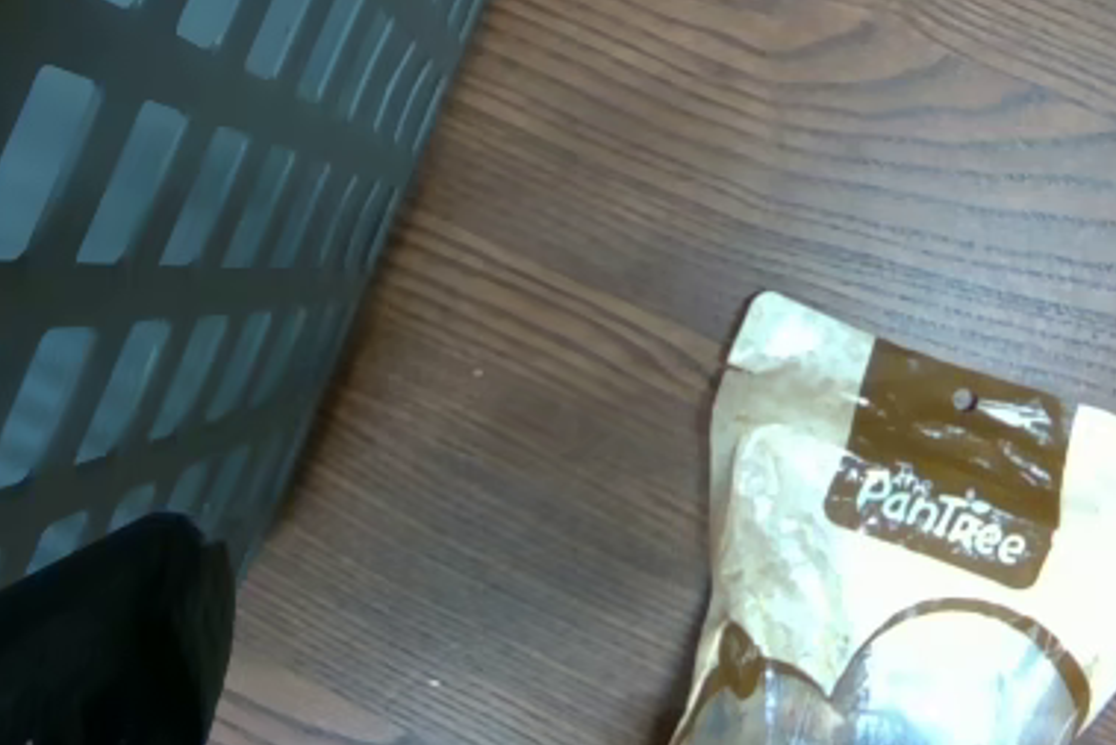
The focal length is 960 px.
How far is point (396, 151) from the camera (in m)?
0.283
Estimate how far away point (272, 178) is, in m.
0.203
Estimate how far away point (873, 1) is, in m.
0.331
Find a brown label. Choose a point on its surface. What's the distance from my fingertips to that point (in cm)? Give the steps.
Where the fingertips would meet: at (665, 574), depth ≈ 9.5 cm
Brown label: at (949, 481), depth ≈ 30.2 cm
Forward = object depth − fingertip depth = 30.2 − 9.5 = 20.7 cm
Right of the fingertips ≈ 8.8 cm
Down from the fingertips ≈ 4.4 cm
Distance = √(forward² + right² + down²) = √(20.7² + 8.8² + 4.4²) = 22.9 cm
